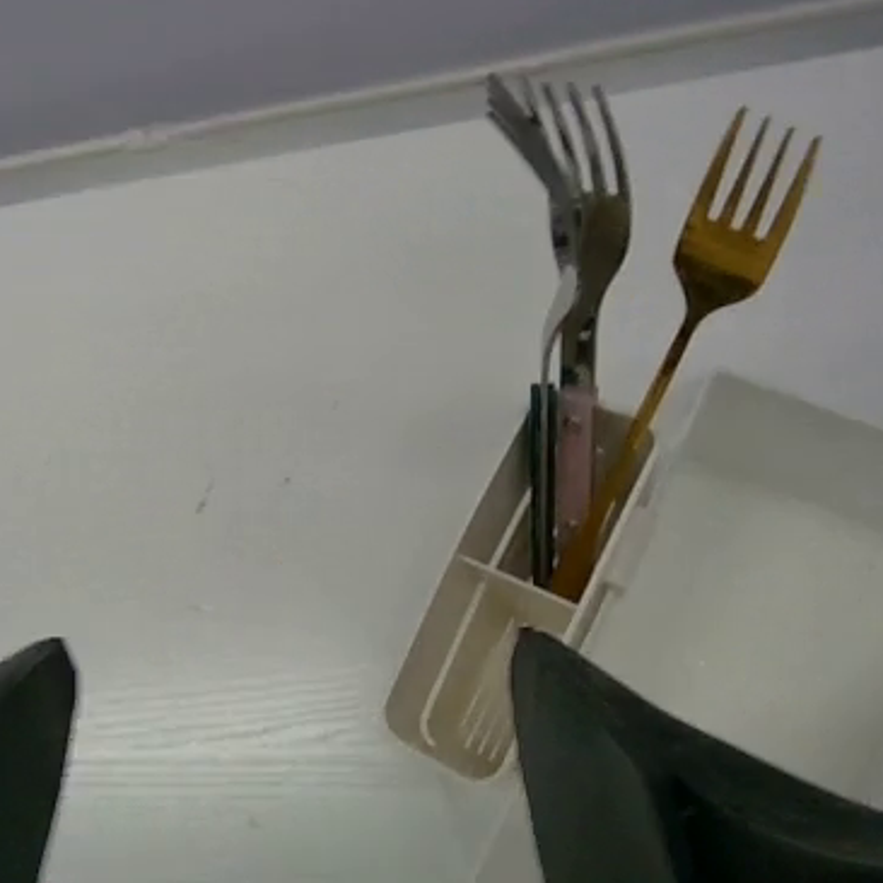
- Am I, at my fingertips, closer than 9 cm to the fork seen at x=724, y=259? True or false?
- false
